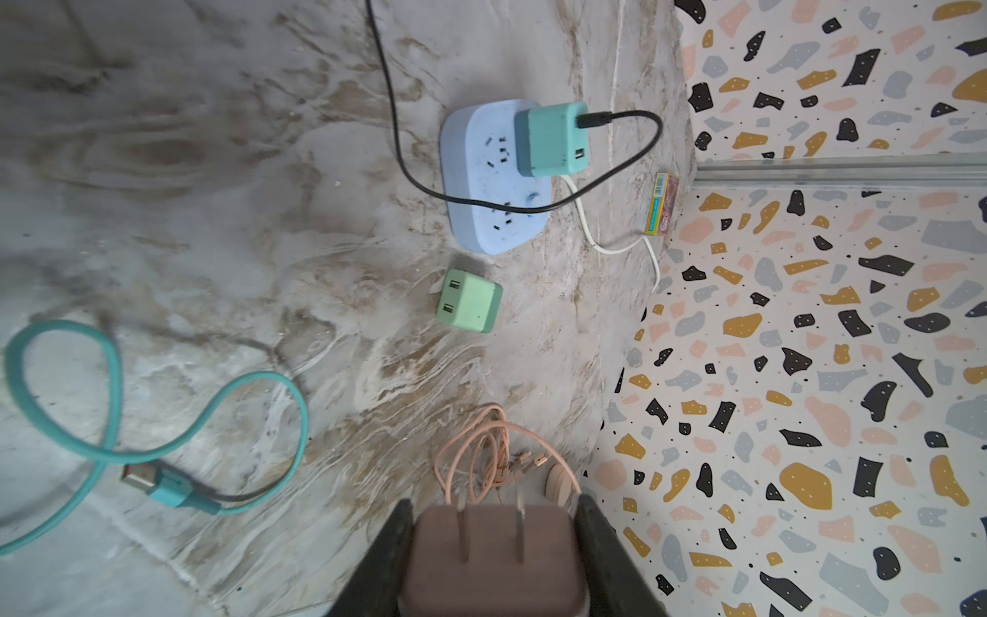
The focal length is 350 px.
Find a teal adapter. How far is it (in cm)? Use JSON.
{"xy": [553, 142], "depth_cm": 23.2}
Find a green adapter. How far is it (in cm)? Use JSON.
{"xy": [471, 294], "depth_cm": 26.5}
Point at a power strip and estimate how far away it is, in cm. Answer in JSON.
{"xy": [478, 146], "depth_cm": 23.0}
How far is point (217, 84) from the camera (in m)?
0.153
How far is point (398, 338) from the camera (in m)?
0.257
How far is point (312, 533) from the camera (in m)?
0.244
